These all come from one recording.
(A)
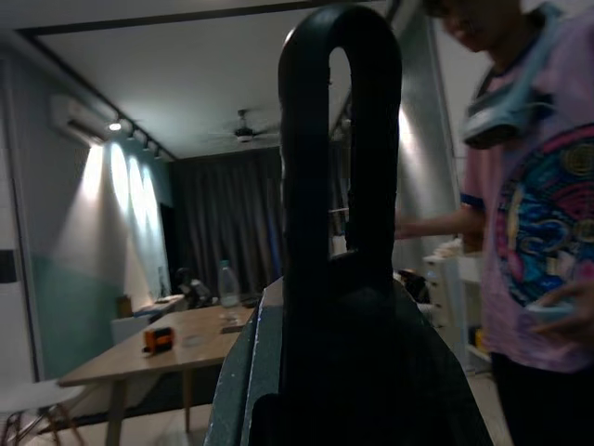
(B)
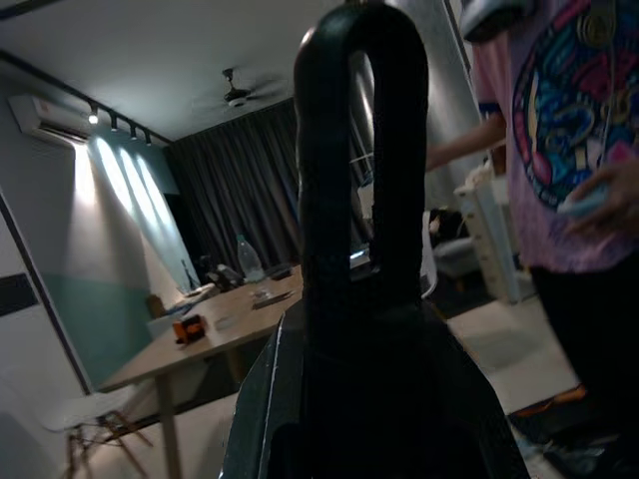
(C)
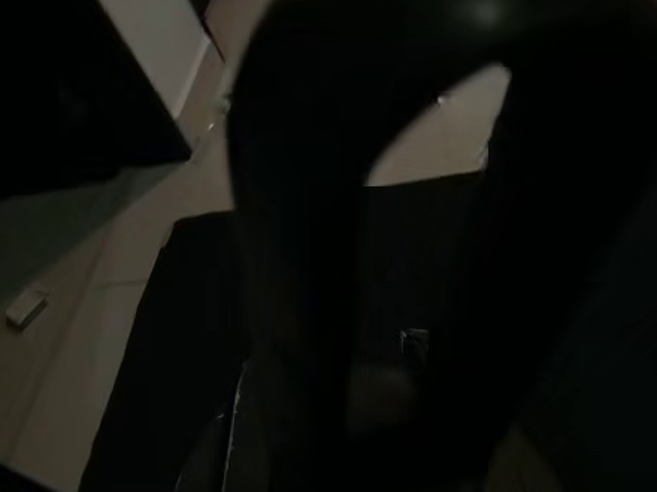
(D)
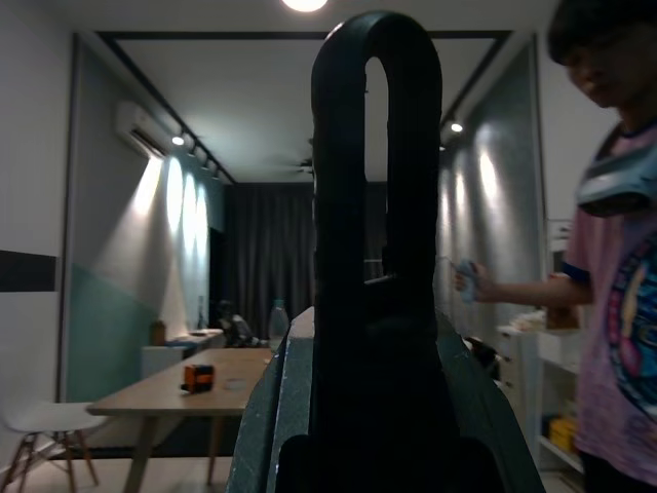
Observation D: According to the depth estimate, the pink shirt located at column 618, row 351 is 0.696 m from the camera.
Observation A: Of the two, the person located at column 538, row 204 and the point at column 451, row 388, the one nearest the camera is the point at column 451, row 388.
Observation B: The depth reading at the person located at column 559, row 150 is 0.658 m.
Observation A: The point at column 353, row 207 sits 0.076 m from the camera.
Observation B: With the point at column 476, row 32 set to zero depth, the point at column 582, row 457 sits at 0.443 m.
